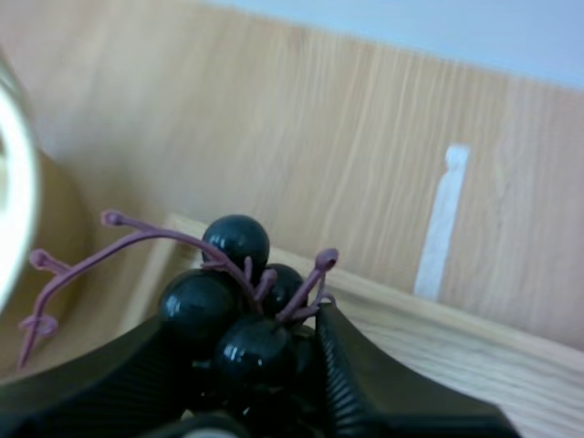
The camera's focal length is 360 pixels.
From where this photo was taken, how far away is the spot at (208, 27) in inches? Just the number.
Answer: 9
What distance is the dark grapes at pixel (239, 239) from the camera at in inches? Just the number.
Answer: 4
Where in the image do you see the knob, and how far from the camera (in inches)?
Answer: no knob visible
